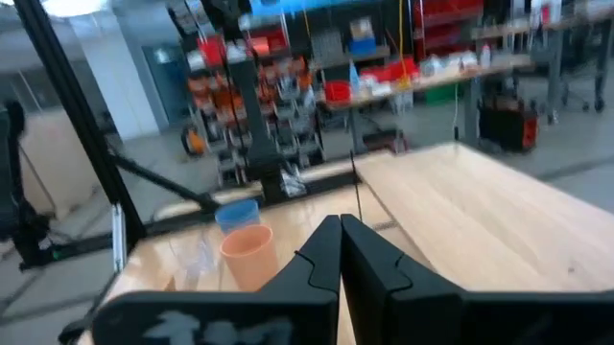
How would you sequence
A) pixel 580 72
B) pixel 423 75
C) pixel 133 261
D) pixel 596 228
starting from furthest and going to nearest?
pixel 580 72 > pixel 423 75 > pixel 133 261 > pixel 596 228

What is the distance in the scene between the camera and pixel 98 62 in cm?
454.2

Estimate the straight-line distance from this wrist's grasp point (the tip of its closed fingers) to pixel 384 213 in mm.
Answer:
582

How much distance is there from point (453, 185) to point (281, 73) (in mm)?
2035

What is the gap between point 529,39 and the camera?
3067mm

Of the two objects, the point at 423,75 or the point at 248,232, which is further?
the point at 423,75

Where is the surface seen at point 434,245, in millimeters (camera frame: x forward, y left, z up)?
(317, -129, -74)

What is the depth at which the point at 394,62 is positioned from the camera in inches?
106.97

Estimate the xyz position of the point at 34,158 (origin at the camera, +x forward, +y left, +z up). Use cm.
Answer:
(318.8, 285.5, 16.3)

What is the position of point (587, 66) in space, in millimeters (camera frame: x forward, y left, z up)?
(3202, -2914, 1125)

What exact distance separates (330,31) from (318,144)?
2.54 m

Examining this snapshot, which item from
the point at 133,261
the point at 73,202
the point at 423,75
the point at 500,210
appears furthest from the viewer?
the point at 73,202

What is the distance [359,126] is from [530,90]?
218.9cm

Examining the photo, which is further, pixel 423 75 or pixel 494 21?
pixel 494 21

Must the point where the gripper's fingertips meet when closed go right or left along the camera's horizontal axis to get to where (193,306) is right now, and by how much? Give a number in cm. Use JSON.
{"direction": "left", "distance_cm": 2.3}

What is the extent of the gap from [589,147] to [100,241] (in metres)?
3.29

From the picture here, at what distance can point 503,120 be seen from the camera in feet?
8.96

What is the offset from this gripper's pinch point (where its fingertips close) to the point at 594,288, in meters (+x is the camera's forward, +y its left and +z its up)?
(0.125, -0.207, -0.069)

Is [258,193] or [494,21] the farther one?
[494,21]

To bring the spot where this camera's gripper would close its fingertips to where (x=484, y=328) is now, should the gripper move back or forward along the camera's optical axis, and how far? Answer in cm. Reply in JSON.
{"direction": "back", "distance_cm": 7.4}

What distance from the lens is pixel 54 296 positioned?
2.10 meters

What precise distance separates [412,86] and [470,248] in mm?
2334

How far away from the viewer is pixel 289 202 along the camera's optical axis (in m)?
0.81

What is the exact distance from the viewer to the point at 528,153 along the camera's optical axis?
260.4cm

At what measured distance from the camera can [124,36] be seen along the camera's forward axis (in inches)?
178.62

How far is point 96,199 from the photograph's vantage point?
3.79 metres

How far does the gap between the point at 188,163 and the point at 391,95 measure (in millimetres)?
3021
